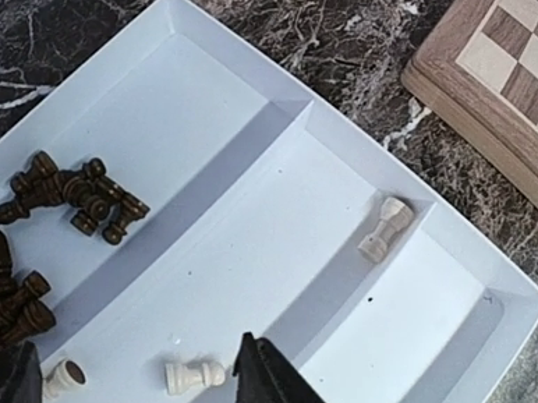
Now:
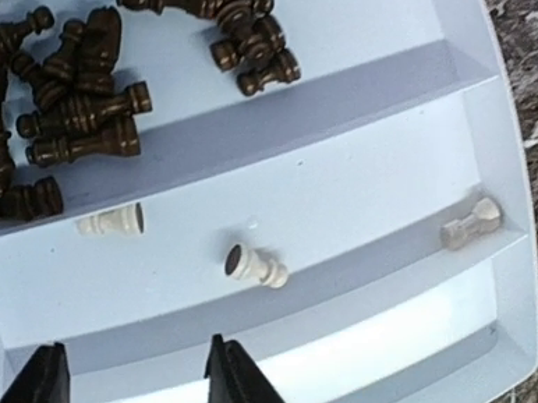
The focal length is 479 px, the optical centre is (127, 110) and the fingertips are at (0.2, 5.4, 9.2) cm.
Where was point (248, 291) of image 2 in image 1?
[198, 398]
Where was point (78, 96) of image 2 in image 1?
out of view
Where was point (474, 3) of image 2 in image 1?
[260, 59]
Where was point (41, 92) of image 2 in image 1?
out of view
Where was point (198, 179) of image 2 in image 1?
[111, 323]
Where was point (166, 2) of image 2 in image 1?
[27, 206]
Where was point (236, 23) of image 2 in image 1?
[76, 195]
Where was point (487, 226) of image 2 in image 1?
[400, 221]
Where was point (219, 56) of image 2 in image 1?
[80, 226]
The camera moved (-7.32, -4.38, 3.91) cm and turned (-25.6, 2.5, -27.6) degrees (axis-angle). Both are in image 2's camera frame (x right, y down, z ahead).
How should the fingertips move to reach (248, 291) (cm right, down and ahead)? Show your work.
Match in image 1: (198, 398)
Lens distortion: too large to triangulate
Estimated depth ≈ 20.4 cm
Right of the camera ≈ 5.5 cm
Down from the camera ≈ 8.3 cm
From the fingertips = (right, down, depth) - fingertips = (5.5, 8.3, 20.4) - (0.2, 5.4, 9.2) = (5.3, 2.9, 11.2) cm
Between the fingers? no
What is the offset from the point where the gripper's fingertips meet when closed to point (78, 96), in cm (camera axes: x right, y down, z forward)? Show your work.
Match in image 1: out of view, so can't triangulate
Estimated depth ≈ 19.8 cm
Right of the camera = (x - centre x) · depth / focal length = (78 - 127) · 19.8 / 479 = -2.0 cm
Down from the camera = (y - centre y) · depth / focal length = (96 - 110) · 19.8 / 479 = -0.6 cm
From the fingertips = (right, down, depth) - fingertips = (-2.0, -0.6, 19.8) - (0.2, 5.4, 9.2) = (-2.2, -6.0, 10.6) cm
Between the fingers? no
